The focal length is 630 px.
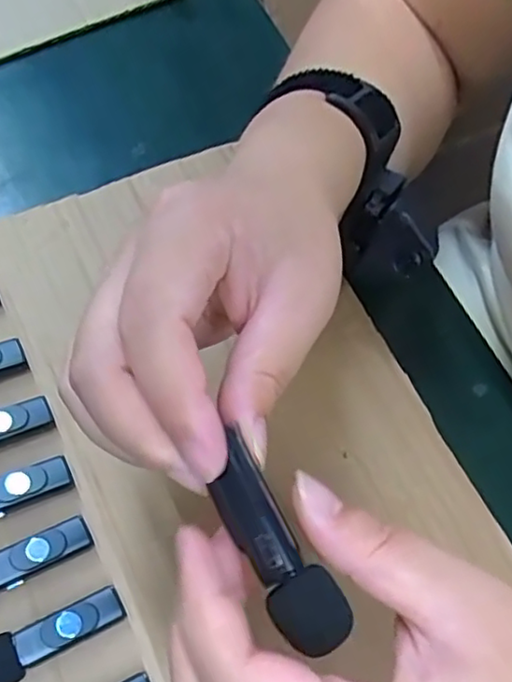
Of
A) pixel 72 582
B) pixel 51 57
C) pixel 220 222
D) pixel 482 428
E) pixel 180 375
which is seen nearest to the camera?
pixel 180 375

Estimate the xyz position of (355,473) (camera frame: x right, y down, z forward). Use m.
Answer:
(0.046, 0.063, 0.295)

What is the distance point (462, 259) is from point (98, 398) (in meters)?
0.278

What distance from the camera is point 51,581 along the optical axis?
9.84 inches

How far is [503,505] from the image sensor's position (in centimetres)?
30.1

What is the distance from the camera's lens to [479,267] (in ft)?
1.249

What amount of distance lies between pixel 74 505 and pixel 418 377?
0.179m

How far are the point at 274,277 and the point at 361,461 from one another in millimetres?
133

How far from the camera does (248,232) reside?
0.625 ft

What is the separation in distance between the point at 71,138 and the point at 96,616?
273mm

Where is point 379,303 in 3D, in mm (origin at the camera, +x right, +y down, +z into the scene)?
(60, -16, 331)

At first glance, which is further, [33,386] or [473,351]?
[473,351]

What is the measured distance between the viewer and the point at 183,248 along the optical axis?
172 millimetres

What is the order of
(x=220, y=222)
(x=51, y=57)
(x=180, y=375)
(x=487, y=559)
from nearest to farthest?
(x=180, y=375), (x=220, y=222), (x=487, y=559), (x=51, y=57)

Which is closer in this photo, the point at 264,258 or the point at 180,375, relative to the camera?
the point at 180,375

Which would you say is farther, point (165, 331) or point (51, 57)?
point (51, 57)

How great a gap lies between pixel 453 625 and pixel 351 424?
0.503 ft

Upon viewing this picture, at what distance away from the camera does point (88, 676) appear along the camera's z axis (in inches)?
9.24

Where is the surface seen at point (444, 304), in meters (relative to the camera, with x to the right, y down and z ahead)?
(0.094, -0.016, 0.340)

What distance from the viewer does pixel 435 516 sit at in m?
0.288

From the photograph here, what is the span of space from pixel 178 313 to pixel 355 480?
0.527 ft

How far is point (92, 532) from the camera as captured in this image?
26.2 centimetres

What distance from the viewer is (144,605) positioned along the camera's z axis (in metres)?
0.242
